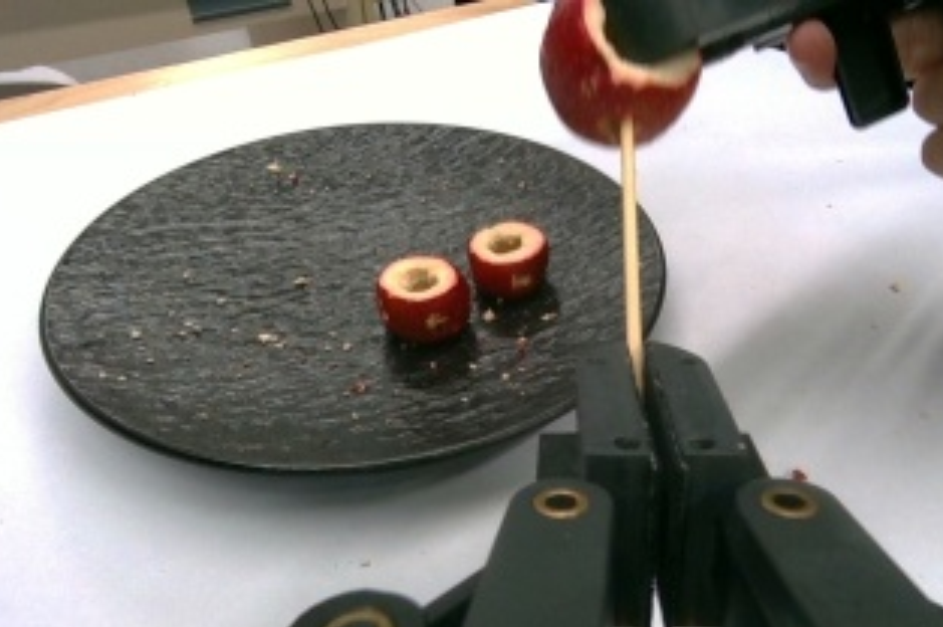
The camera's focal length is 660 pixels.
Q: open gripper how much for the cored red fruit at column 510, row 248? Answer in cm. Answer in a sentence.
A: The breadth of the cored red fruit at column 510, row 248 is about 2.7 centimetres.
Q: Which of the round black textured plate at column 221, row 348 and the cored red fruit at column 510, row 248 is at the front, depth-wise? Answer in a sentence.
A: For the round black textured plate at column 221, row 348 versus the cored red fruit at column 510, row 248, closer to the camera is the round black textured plate.
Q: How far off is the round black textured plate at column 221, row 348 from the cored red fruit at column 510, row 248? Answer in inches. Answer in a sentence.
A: The vector from the cored red fruit at column 510, row 248 to the round black textured plate at column 221, row 348 has a length of 4.0 inches.
